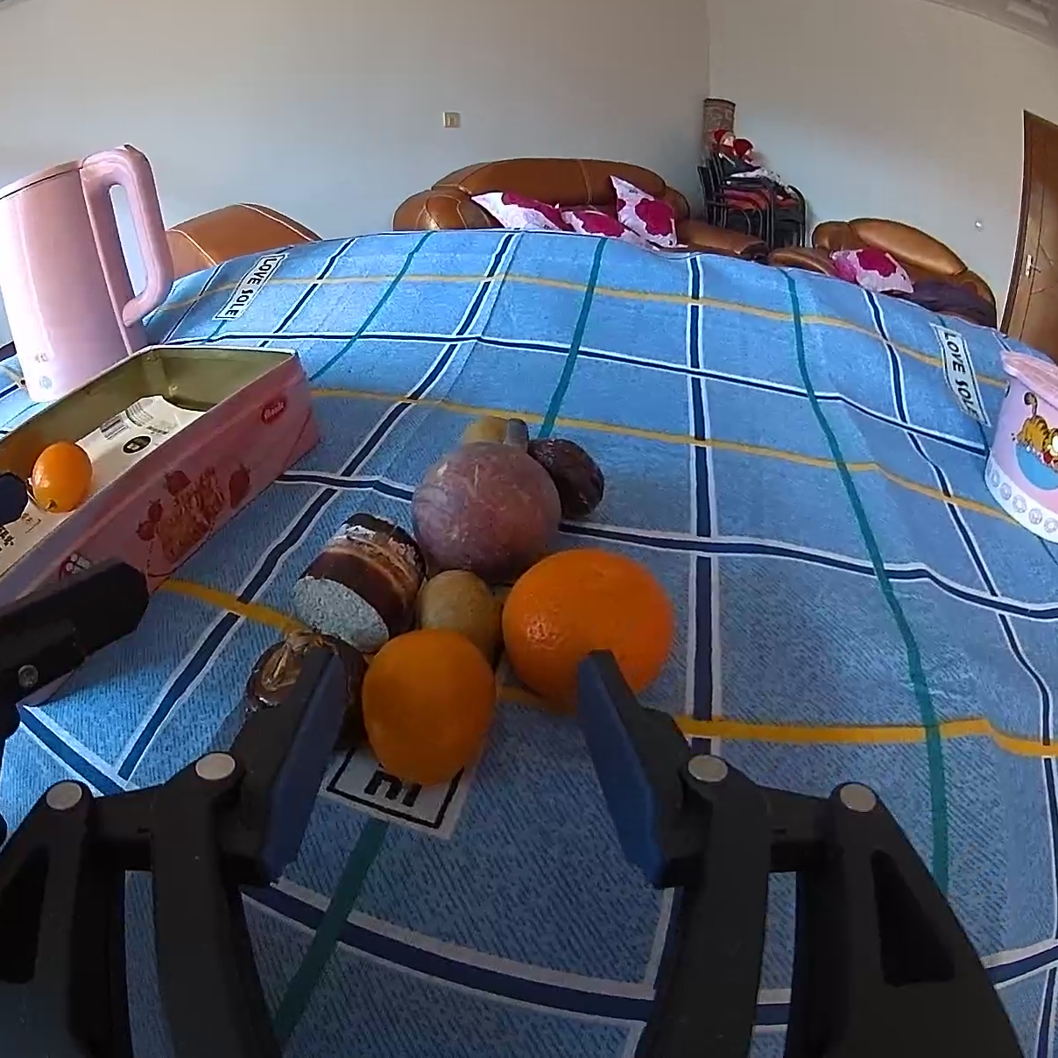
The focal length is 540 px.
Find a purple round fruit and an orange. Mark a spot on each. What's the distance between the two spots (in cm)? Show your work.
Purple round fruit: pixel (486, 510), depth ~ 15.5 cm
Orange: pixel (428, 687), depth ~ 12.2 cm
Difference in the image plane ~ 4.5 cm
Depth difference = 15.5 - 12.2 = 3.3 cm
Distance = sqrt(difference in the image plane**2 + depth difference**2) = sqrt(4.5**2 + 3.3**2) = 5.6 cm
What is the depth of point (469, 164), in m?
2.380
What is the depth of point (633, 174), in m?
2.653
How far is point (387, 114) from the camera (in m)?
2.014
